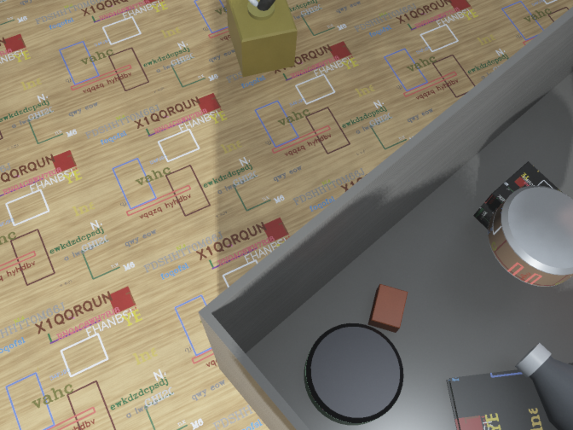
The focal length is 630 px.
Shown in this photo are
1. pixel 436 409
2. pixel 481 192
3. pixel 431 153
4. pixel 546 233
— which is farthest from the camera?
pixel 481 192

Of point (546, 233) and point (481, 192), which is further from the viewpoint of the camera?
point (481, 192)

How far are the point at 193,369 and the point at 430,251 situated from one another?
25.5 centimetres

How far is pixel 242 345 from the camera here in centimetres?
53.3

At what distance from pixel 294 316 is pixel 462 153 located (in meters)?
0.22

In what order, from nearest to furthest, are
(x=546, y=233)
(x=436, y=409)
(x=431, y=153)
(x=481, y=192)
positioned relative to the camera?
(x=431, y=153), (x=546, y=233), (x=436, y=409), (x=481, y=192)

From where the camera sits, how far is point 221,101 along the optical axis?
682 mm

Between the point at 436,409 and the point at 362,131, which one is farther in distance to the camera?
the point at 362,131

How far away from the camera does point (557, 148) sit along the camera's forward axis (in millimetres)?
674

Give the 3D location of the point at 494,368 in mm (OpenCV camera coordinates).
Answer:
(192, 141, 583)

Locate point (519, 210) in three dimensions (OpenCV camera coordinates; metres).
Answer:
(0.199, -0.004, 0.537)

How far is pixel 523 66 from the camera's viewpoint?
19.03 inches

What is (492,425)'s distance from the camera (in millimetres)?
553

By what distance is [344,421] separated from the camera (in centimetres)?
53.0

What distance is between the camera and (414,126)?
0.68 meters

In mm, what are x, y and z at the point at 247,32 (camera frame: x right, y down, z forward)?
(-39, -184, 639)

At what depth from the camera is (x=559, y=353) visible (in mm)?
591

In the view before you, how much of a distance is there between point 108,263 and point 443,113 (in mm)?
350

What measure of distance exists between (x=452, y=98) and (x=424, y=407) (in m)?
0.33

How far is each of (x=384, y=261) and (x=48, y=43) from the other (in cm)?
43.9

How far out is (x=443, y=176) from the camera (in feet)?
2.03

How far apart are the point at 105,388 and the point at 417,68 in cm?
46.7
